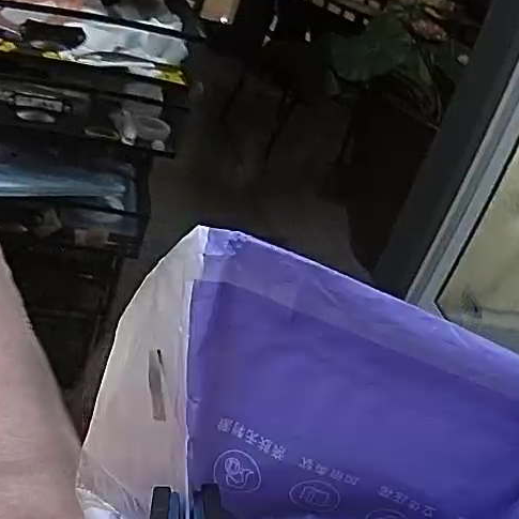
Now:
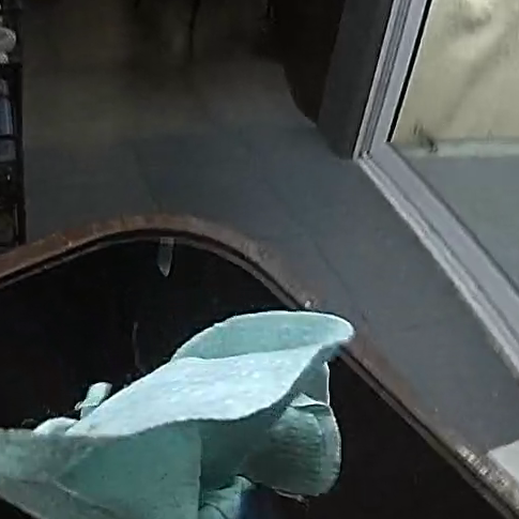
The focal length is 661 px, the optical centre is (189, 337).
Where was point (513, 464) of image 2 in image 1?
out of view
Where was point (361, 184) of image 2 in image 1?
hidden
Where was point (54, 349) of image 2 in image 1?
hidden
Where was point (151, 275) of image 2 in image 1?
hidden
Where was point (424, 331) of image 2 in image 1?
hidden
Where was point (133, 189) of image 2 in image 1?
hidden
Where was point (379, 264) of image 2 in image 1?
hidden
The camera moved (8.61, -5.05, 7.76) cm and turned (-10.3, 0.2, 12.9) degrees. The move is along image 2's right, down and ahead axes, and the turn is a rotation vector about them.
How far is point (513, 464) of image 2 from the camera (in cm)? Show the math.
Same point in image 1: out of view, so can't triangulate
Depth ≈ 105.1 cm
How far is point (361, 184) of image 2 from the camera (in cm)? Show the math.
Same point in image 1: hidden, so can't triangulate
Depth ≈ 162.0 cm
